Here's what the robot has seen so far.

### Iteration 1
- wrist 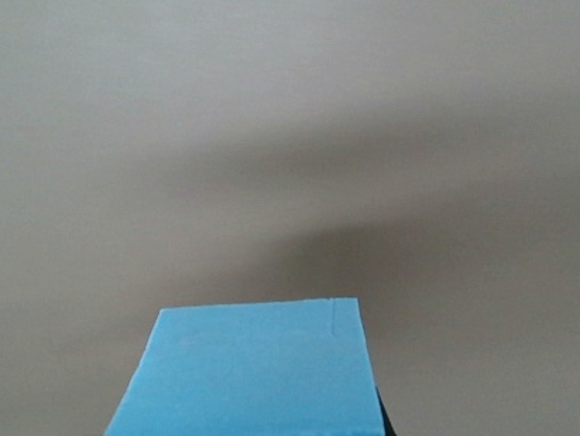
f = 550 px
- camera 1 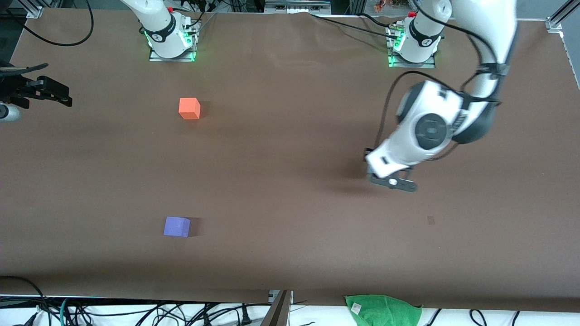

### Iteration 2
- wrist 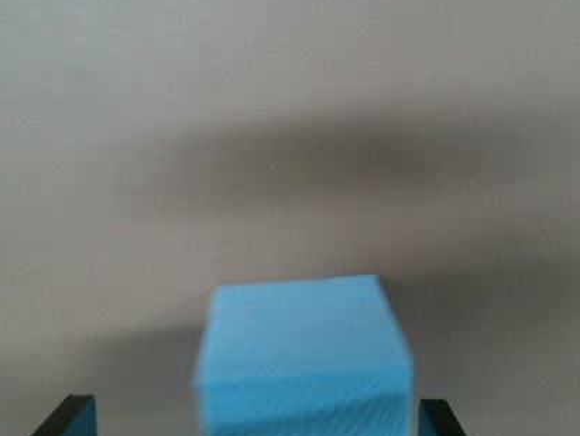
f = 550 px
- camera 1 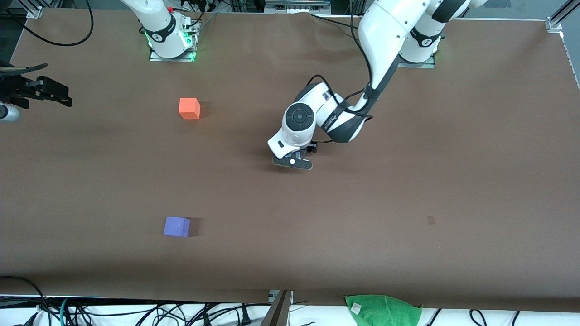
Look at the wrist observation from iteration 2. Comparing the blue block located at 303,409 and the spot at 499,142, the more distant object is the spot at 499,142.
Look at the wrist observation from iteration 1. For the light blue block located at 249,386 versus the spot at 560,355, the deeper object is the spot at 560,355.
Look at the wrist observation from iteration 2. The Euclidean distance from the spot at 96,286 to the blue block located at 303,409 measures 0.092 m.
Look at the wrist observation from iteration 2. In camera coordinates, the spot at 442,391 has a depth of 0.212 m.
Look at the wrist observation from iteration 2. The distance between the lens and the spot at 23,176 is 0.181 m.
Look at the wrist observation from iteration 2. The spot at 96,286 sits 0.193 m from the camera.
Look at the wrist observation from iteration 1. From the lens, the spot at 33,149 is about 0.297 m away.
